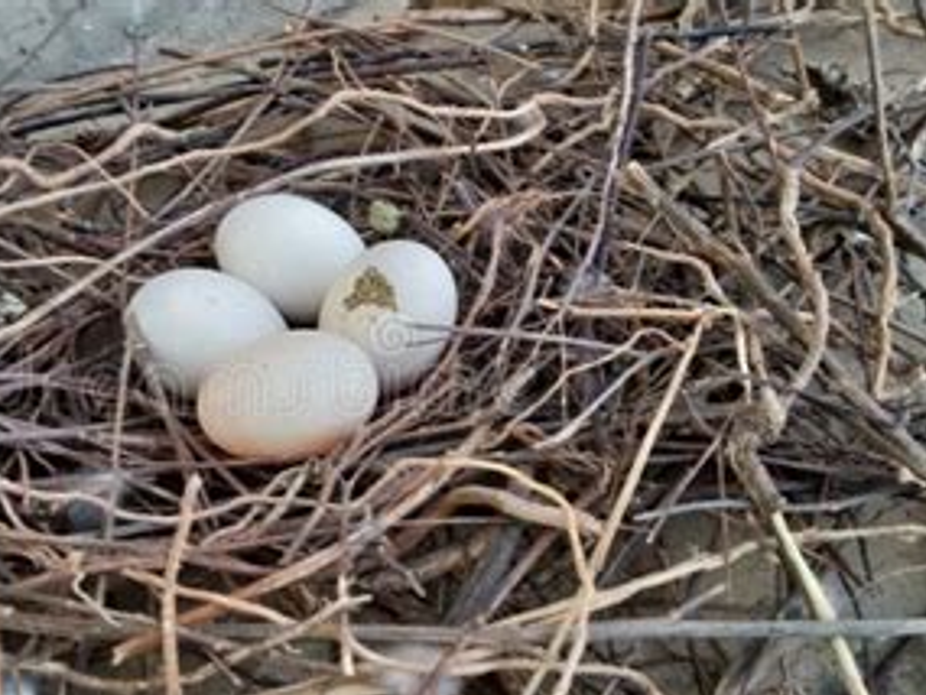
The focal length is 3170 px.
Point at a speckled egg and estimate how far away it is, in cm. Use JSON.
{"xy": [394, 310], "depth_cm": 71.8}
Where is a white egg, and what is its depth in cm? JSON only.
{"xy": [287, 397], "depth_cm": 69.6}
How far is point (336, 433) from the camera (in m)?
0.705
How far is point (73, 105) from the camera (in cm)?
82.2
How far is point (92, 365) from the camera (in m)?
0.749
